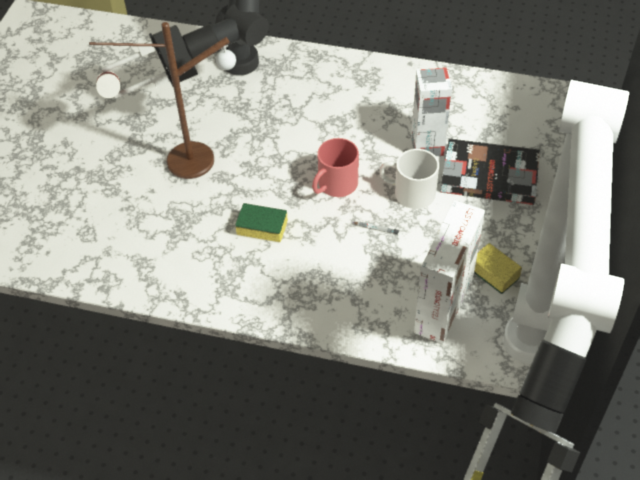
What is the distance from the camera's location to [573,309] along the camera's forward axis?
1.232 m

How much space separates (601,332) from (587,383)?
0.125 meters

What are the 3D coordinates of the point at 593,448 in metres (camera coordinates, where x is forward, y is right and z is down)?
(2.588, 0.725, 0.553)

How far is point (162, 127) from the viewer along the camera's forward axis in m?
2.196

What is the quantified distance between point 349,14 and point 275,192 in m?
1.787

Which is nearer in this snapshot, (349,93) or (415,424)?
(349,93)

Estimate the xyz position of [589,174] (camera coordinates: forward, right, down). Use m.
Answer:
(1.298, 0.358, -0.087)

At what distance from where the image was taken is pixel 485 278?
1911 millimetres

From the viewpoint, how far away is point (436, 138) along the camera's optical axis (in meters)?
2.078

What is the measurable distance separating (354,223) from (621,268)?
54.9cm

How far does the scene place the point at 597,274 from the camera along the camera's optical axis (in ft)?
4.083

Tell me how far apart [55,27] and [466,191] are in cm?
111.3

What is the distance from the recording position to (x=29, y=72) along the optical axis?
7.599 ft

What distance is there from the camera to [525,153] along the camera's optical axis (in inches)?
82.20

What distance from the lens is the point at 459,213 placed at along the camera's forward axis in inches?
68.79

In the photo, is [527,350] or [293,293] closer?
[527,350]
